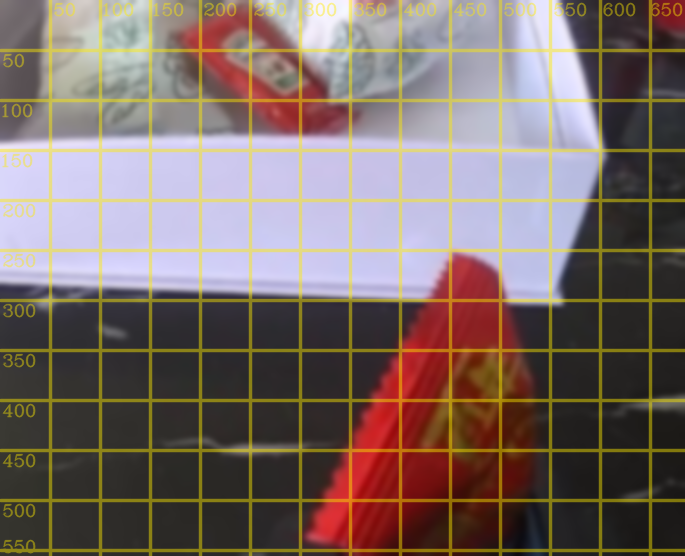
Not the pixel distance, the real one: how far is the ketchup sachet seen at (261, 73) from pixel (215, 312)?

8.8 cm

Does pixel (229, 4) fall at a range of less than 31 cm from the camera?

yes

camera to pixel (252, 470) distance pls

15.8 cm

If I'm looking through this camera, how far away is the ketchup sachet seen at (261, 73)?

21.7 cm

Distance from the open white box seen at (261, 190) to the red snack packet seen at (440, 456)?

9.7 cm

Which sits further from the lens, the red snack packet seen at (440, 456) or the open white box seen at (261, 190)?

the open white box

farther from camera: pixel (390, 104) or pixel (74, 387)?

pixel (390, 104)

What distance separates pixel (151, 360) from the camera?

17.9 cm

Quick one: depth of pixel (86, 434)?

16.5 cm

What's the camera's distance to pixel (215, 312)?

18.9 cm

